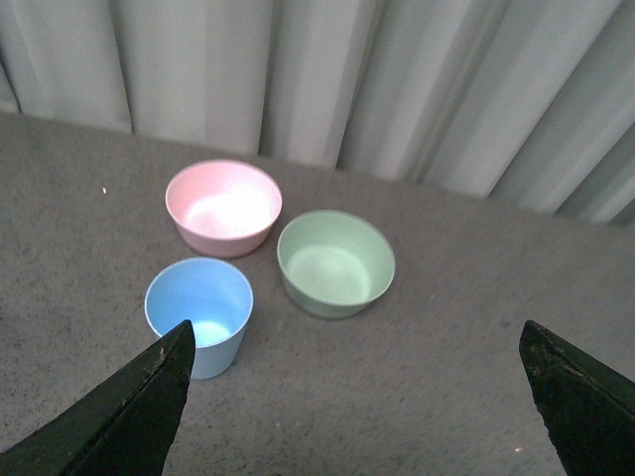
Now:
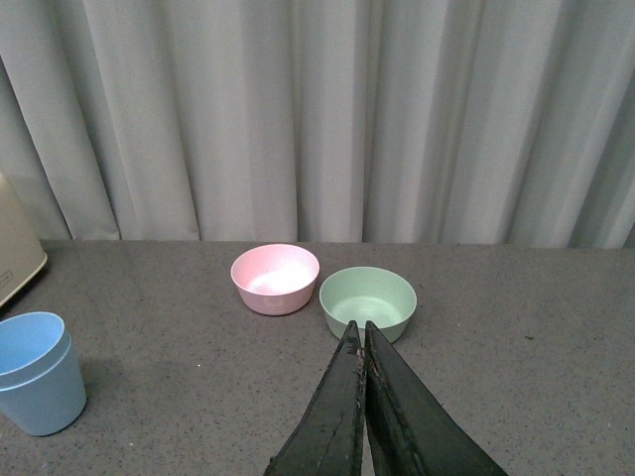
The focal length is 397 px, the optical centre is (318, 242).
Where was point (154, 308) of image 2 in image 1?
[59, 225]
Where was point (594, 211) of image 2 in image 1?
[597, 178]
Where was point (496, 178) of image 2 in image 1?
[511, 122]
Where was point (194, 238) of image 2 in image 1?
[124, 128]
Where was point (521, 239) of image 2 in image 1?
[510, 194]
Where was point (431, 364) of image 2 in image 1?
[395, 346]
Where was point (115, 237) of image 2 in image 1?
[12, 109]
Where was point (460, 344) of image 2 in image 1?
[431, 323]
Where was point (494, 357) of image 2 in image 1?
[465, 344]
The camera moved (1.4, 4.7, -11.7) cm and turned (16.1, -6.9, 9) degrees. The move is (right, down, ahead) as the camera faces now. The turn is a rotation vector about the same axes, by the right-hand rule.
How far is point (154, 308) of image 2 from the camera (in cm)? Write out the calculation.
Match in image 1: (59, 225)
Lens distortion: small
Without the rotation = (59, 225) rotated by (-16.1, 6.9, -9) degrees = (123, 372)
Disparity in y = 372 - 308 = 64 px
Pixels from centre = 372 - 242 = 130 px
Depth = (focal length * move down - pixels from centre * move ahead) / disparity = (397 * 4.7 - 130 * (-11.7)) / 64 = (1865.9 - (-1521)) / 64 = 3386.9 / 64 = 52.9 cm
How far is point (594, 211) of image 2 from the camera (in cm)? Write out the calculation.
Match in image 1: (597, 178)
Lens distortion: small
Without the rotation = (597, 178) rotated by (-16.1, 6.9, -9) degrees = (662, 239)
Disparity in x = 662 - 594 = 68 px
Pixels from centre = 662 - 318 = 344 px
Depth = (focal length * move right - pixels from centre * move ahead) / disparity = (397 * 1.4 - 344 * (-11.7)) / 68 = (555.8 - (-4024.8)) / 68 = 4580.6 / 68 = 67.4 cm
